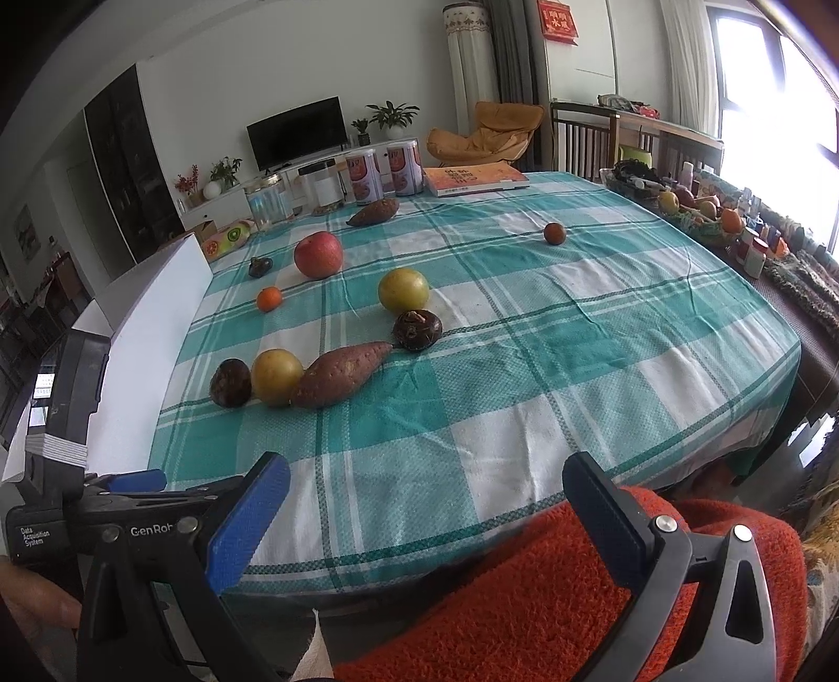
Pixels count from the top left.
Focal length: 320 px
So which is further, the little round brown-orange fruit at column 269, row 297 or the sweet potato at column 339, row 372?
little round brown-orange fruit
Depth to the apple at column 319, row 254, please. (in inches) Leave out the unit.
14.9
Tell me how long the sweet potato at column 339, row 372 is, end to end. (in inches) Leave out the unit.
2.9
How much distance lies between the sweet potato at column 339, row 372 and the little round brown-orange fruit at column 269, row 297, point to point, in inches? Leave out the unit.
7.9
